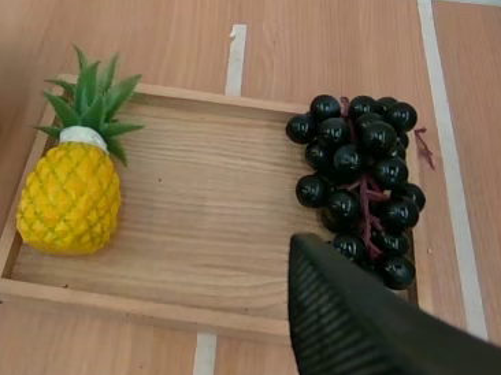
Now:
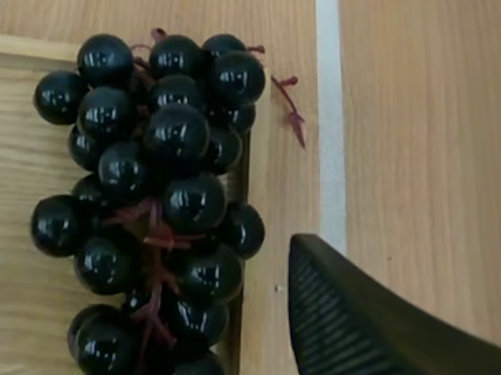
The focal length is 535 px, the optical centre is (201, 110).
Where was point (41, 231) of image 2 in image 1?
[305, 192]
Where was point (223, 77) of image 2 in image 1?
[395, 114]
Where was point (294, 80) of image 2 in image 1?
[424, 129]
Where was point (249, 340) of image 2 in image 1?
[420, 265]
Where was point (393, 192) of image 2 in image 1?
[496, 197]
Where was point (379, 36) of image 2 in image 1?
[474, 105]
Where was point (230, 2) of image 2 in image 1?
[377, 86]
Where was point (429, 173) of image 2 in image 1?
out of view
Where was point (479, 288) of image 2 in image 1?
out of view
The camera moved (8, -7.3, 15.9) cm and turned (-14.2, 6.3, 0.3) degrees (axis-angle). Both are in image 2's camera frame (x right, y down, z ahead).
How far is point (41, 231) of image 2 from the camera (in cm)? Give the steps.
Match in image 1: (305, 192)
Lens distortion: small
Without the rotation = (305, 192) rotated by (14.2, -6.3, -0.3) degrees = (244, 58)
Disparity in x = 244 - 41 = 203 px
Pixels from centre = 244 - 201 = 43 px
Depth = (focal length * move right - pixels from centre * move ahead) / disparity = (535 * 8 - 43 * 15.9) / 203 = (4280 - 683.7) / 203 = 3596.3 / 203 = 17.7 cm
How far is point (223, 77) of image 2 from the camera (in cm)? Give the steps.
Match in image 1: (395, 114)
Lens distortion: small
Without the rotation = (395, 114) rotated by (14.2, -6.3, -0.3) degrees = (335, -20)
Disparity in x = 335 - 223 = 112 px
Pixels from centre = 335 - 201 = 134 px
Depth = (focal length * move right - pixels from centre * move ahead) / disparity = (535 * 8 - 134 * 15.9) / 112 = (4280 - 2130.6) / 112 = 2149.4 / 112 = 19.2 cm
